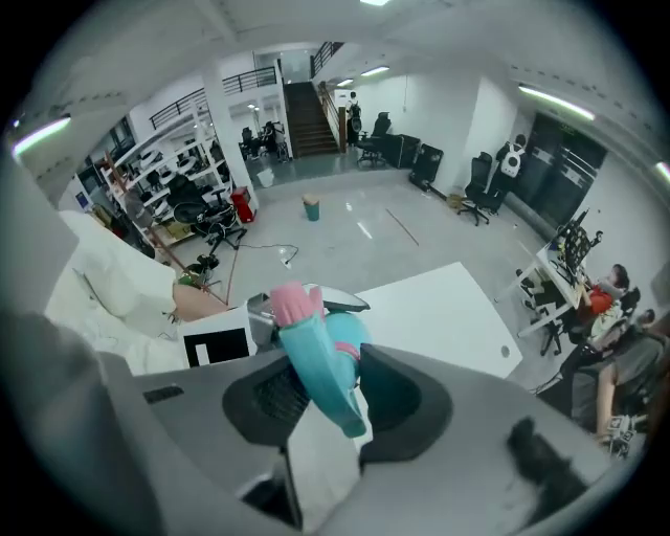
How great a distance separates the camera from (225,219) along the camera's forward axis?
1.86 m

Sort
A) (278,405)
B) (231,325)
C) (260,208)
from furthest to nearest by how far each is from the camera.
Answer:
(260,208) → (231,325) → (278,405)

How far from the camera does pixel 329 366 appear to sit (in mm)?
74

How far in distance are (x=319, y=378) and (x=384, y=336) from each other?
1.925 feet

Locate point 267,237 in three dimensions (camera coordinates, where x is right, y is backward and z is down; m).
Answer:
(-1.060, -2.227, -0.475)

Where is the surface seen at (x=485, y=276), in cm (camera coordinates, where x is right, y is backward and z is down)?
(196.6, -165.5, 10.9)

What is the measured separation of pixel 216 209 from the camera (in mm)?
1795

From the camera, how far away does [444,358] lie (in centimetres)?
51.2

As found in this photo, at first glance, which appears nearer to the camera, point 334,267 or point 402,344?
point 402,344

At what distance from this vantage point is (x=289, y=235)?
222.0 centimetres

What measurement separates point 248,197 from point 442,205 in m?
3.63

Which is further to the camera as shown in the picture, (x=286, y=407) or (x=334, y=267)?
(x=334, y=267)

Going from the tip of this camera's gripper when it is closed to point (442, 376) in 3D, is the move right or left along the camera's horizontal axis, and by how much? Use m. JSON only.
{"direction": "right", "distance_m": 0.055}

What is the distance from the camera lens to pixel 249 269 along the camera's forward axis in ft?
6.12

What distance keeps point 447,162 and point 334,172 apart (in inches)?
93.34

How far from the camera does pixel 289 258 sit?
1.95 meters

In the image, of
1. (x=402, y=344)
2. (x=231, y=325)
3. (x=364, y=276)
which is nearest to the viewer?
(x=231, y=325)

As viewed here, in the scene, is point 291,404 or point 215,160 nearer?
point 291,404

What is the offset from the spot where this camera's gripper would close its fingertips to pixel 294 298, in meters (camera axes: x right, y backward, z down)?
(-0.014, 0.032, -0.038)

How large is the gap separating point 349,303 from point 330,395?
0.386 ft

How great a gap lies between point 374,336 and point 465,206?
3.43 metres

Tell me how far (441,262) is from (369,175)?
2435mm

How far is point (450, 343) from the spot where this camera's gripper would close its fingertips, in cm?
70.1

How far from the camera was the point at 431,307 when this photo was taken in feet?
2.13

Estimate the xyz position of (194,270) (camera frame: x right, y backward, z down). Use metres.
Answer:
(-2.033, -1.773, 0.026)

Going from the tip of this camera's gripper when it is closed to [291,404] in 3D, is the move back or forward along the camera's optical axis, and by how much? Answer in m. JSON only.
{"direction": "back", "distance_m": 0.028}

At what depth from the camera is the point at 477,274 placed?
167.8 cm
